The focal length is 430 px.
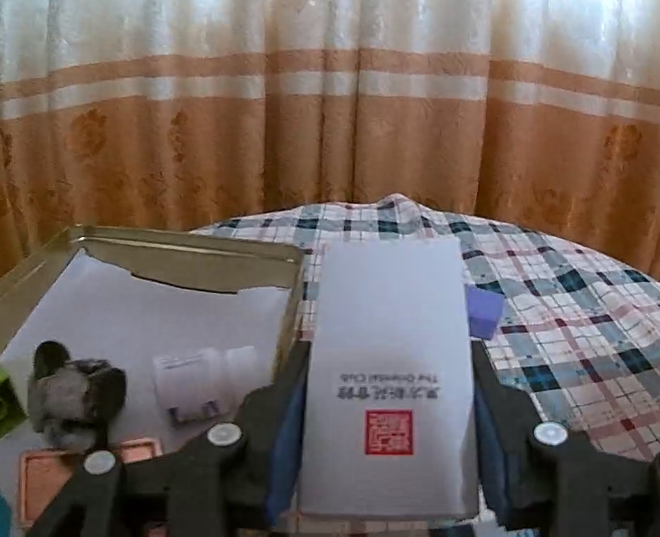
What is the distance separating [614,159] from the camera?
670 mm

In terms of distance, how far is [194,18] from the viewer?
21.33 inches

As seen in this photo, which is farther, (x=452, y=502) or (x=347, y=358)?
(x=347, y=358)

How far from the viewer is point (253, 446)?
0.261 feet

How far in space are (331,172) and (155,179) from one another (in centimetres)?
27.0

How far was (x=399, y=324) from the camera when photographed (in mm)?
105

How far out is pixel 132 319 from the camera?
10.82 inches

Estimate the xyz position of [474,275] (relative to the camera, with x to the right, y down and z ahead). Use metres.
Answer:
(0.126, 0.007, 0.360)

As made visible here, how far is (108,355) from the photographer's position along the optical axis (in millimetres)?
241

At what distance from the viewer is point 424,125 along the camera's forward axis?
0.576m

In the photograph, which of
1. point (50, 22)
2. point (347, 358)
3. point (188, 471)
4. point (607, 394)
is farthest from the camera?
point (50, 22)

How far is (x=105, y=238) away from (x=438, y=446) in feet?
1.012

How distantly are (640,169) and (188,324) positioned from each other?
0.793 meters

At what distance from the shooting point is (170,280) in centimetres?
31.8

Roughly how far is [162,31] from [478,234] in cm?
50.2

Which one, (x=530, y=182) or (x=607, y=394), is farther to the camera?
(x=530, y=182)

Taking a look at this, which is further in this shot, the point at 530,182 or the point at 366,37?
the point at 530,182

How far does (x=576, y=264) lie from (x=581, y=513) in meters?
0.368

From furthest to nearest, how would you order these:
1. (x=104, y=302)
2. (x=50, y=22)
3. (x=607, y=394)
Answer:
(x=50, y=22), (x=104, y=302), (x=607, y=394)

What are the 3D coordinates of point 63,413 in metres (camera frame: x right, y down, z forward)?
(-0.113, 0.061, 0.147)

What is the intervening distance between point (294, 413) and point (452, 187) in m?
0.556

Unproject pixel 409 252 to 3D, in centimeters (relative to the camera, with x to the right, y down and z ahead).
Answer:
(2.2, -0.4, 11.7)

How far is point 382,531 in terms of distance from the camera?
0.165 m
